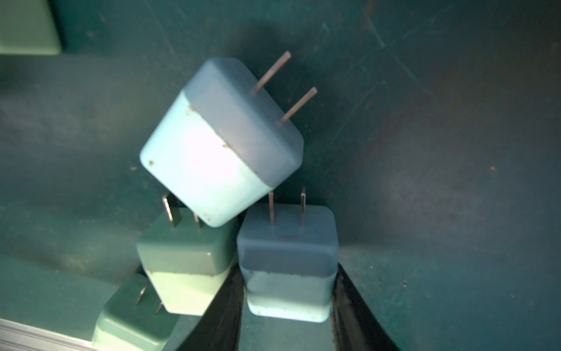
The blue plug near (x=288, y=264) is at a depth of 7.8 centimeters.
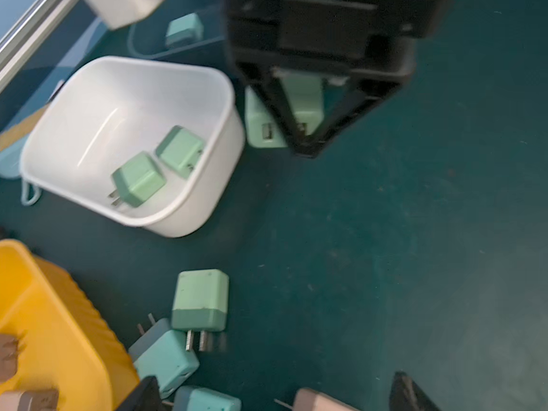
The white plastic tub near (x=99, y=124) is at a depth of 41.5 centimeters.
